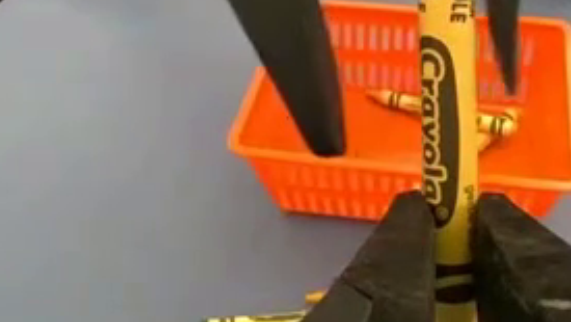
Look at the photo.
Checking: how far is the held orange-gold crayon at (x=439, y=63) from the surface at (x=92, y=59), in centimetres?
approx. 37.7 cm
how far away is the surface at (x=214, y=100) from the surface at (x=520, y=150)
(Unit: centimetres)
approx. 17.7 cm
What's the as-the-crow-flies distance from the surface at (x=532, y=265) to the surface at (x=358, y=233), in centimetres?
approx. 25.4 cm
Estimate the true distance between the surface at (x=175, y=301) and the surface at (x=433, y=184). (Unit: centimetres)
approx. 23.5 cm
